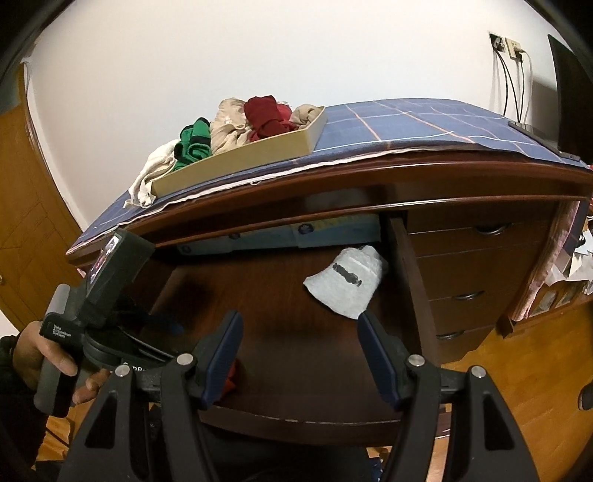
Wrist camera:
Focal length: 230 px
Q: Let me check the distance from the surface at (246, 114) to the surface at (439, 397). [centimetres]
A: approximately 38.9 centimetres
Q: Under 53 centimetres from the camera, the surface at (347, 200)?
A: yep
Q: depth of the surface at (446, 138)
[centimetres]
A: approximately 18.5 centimetres
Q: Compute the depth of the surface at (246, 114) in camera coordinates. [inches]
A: approximately 12.0 inches
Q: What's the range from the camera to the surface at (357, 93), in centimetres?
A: approximately 52.8 centimetres
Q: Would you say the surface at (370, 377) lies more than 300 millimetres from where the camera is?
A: nope
